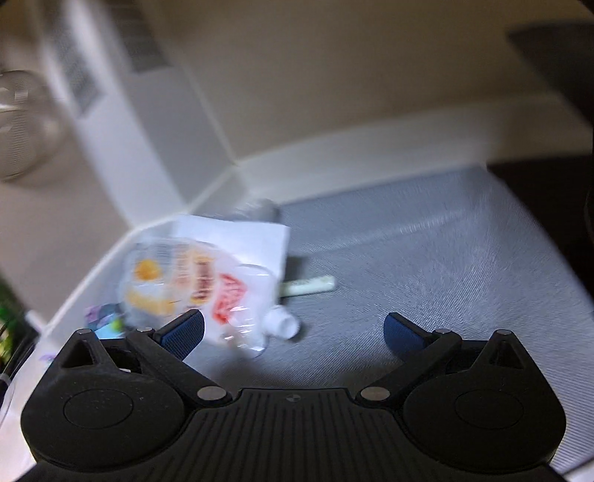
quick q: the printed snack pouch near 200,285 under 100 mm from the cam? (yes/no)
No.
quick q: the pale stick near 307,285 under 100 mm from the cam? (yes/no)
No.
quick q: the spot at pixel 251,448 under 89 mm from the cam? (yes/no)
Yes.
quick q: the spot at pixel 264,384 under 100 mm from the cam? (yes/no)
No.
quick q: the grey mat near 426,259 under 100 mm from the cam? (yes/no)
No.
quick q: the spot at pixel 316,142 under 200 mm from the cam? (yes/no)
No.
